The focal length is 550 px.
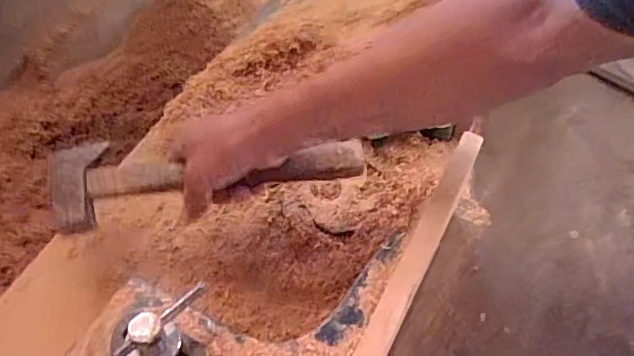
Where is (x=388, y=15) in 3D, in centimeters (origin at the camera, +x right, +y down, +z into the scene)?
(10.7, -24.3, 81.9)

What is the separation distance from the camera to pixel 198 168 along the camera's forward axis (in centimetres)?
49.2

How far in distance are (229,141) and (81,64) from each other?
3.036 ft

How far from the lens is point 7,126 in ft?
3.602

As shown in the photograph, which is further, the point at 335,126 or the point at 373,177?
the point at 373,177

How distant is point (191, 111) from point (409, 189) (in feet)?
0.910

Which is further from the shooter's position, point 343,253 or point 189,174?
point 343,253

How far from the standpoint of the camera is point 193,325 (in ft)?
1.307

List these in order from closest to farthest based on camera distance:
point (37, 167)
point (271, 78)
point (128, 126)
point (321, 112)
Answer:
point (321, 112), point (271, 78), point (37, 167), point (128, 126)

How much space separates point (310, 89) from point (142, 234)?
10.25 inches

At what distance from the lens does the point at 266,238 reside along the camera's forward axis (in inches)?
23.02

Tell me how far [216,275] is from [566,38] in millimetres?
379

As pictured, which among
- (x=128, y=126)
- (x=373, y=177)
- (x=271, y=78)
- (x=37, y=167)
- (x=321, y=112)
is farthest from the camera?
(x=128, y=126)

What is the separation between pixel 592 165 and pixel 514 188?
4.61 inches

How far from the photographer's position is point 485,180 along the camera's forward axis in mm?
645

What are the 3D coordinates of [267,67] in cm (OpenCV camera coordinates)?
(-6.5, -14.5, 72.0)

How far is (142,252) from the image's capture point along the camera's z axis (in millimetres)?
567

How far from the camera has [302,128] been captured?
462mm

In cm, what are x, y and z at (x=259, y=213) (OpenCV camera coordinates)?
(-6.3, 3.9, 60.3)

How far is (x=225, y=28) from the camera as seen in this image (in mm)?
1522

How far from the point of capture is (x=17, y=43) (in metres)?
1.108

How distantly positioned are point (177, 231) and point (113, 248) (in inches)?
2.62

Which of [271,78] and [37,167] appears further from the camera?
[37,167]
